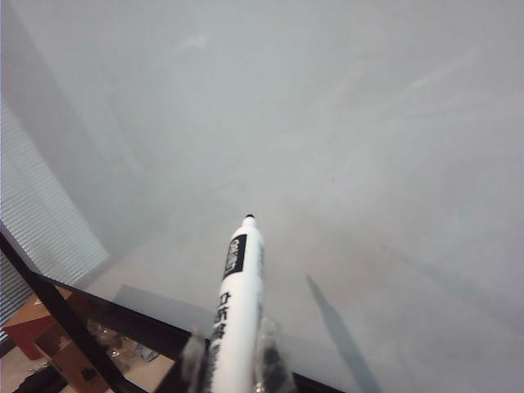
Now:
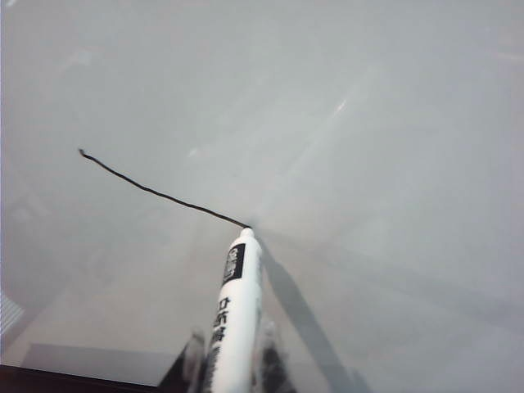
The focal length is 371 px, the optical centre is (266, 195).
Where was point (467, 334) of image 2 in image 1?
out of view
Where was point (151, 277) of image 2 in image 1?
hidden
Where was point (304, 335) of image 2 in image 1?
[371, 324]
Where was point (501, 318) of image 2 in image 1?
out of view
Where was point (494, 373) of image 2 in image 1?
out of view
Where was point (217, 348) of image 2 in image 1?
on the gripper
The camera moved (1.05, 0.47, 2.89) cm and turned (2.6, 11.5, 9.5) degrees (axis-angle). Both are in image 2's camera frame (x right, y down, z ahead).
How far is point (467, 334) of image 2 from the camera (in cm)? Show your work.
Same point in image 1: out of view, so can't triangulate
Depth: about 17.4 cm
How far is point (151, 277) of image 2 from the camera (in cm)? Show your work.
Same point in image 1: hidden, so can't triangulate
Depth: about 24.8 cm
